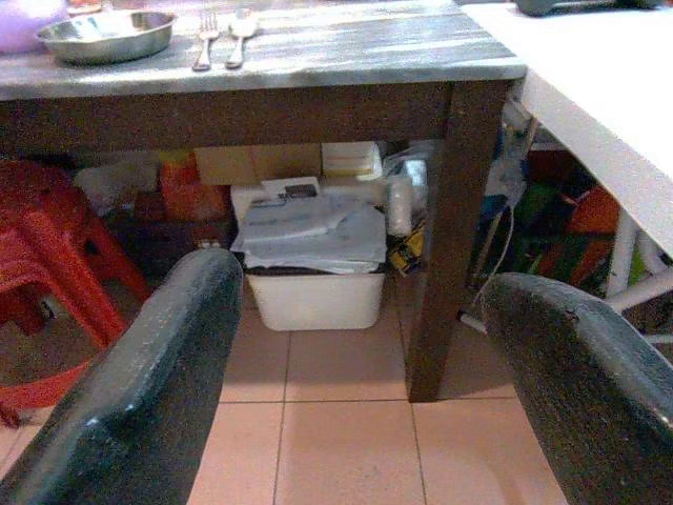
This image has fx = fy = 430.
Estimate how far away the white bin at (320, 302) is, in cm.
101.3
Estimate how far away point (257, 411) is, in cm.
91.7
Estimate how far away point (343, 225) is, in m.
0.984
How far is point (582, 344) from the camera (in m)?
0.070
